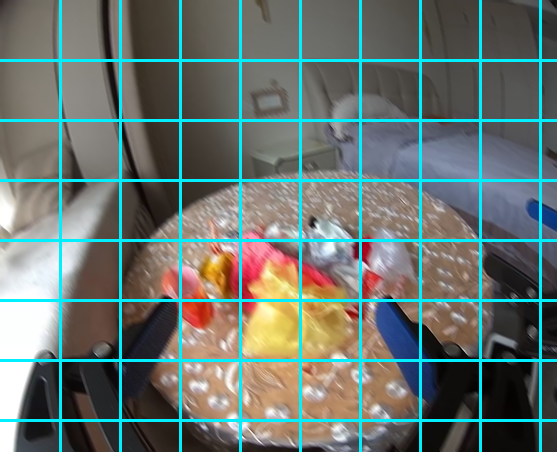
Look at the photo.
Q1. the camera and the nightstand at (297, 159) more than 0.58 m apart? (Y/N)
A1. Y.

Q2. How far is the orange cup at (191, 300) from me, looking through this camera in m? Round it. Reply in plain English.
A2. In camera coordinates, the orange cup at (191, 300) has a depth of 0.25 m.

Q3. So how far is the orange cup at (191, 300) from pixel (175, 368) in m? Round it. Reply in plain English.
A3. Measured in 3D, the distance from the orange cup at (191, 300) to pixel (175, 368) is 0.12 m.

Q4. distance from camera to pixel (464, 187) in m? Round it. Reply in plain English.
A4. The estimated depth of pixel (464, 187) from the camera is 0.83 m.

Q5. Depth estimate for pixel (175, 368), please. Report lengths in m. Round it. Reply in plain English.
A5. In camera coordinates, pixel (175, 368) has a depth of 0.27 m.

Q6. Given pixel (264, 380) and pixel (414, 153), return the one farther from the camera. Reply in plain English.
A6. Given pixel (264, 380) and pixel (414, 153), the farther one from the lens is pixel (414, 153).

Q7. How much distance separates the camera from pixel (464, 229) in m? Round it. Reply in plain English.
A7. Measured from the camera, pixel (464, 229) is 0.43 m away.

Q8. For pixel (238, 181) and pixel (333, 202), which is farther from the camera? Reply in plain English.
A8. Given pixel (238, 181) and pixel (333, 202), the farther one from the lens is pixel (238, 181).

